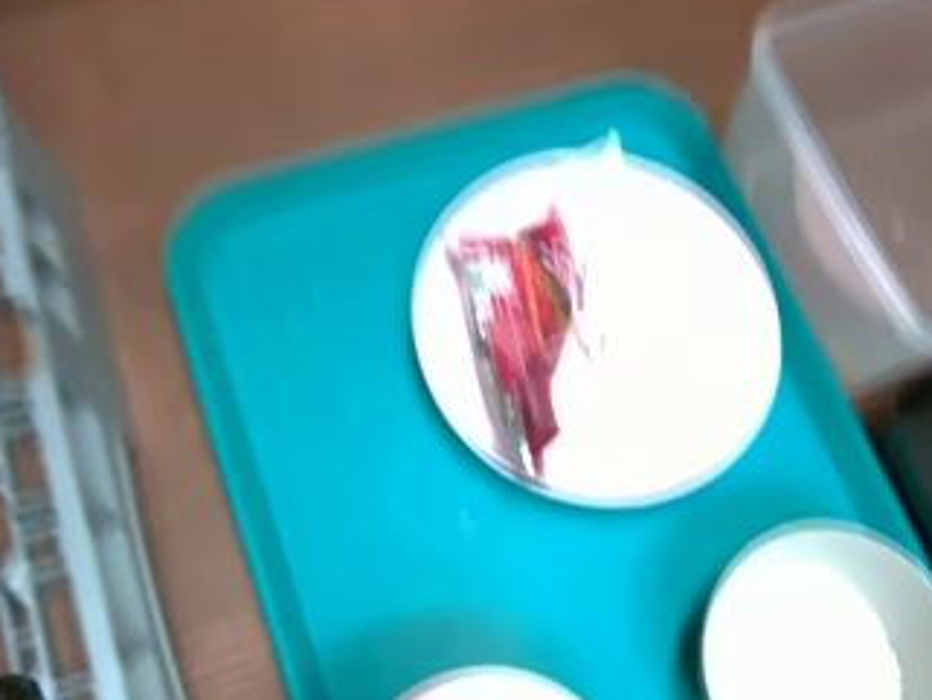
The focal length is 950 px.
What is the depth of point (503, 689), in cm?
38.0
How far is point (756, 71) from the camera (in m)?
0.444
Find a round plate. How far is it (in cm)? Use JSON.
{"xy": [669, 364], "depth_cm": 48.2}
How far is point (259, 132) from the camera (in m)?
0.510
